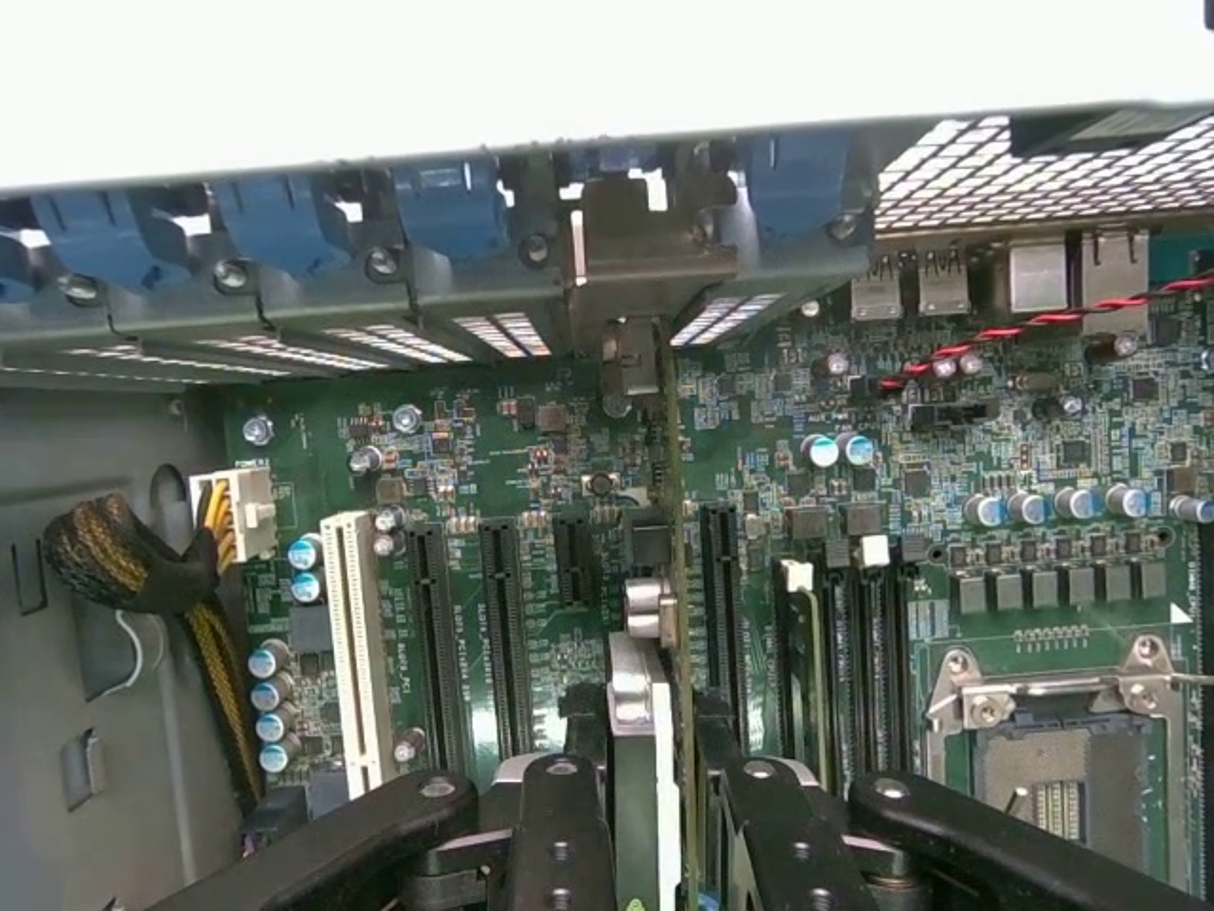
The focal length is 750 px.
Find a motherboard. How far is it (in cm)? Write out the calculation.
Position in the image: (996, 520)
Edges: (247, 607), (1201, 591)
Apparent size = sqrt((1201 - 247)^2 + (607 - 591)^2) = 954 px
True size ≈ 27.7 cm
Depth = focal length * true size / apparent size = 750 * 27.7 / 954 = 21.8 cm
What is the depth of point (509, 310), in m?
0.111
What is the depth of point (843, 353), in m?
0.207
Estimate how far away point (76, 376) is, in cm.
14.1
